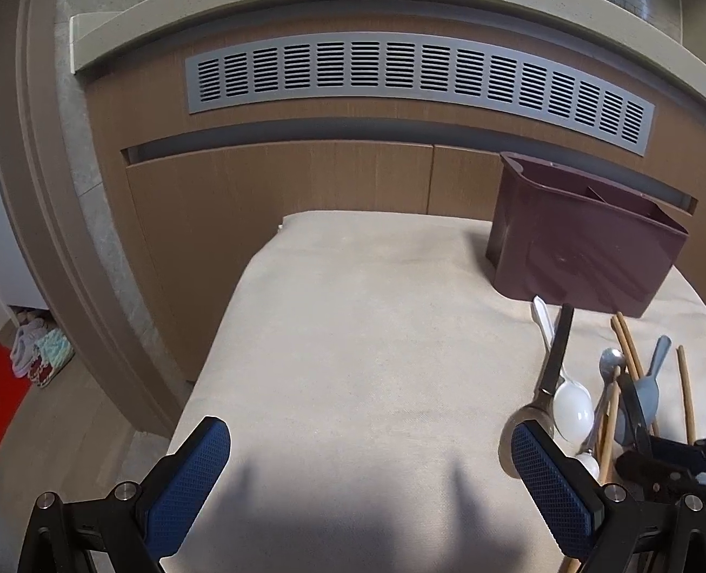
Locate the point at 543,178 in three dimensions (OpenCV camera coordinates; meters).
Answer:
(0.172, -0.104, 0.259)

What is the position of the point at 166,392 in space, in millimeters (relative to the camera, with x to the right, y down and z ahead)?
(-414, 220, 620)

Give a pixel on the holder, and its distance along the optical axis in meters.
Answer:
(585, 243), 0.213 meters

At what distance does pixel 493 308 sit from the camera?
0.829 ft

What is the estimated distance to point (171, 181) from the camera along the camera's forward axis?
412 millimetres

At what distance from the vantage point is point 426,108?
0.328 m

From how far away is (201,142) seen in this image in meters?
0.382

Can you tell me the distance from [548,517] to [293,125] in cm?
41.5

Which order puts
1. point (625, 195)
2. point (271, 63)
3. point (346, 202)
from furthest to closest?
point (346, 202) > point (271, 63) > point (625, 195)

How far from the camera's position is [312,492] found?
14.3cm

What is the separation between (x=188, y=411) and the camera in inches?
7.38

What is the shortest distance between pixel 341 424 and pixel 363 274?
147 mm

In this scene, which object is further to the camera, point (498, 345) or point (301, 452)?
point (498, 345)

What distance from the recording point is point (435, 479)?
0.480 feet

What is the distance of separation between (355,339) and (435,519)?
13.2cm

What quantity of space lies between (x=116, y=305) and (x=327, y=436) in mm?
505

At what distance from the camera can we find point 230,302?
27.6cm
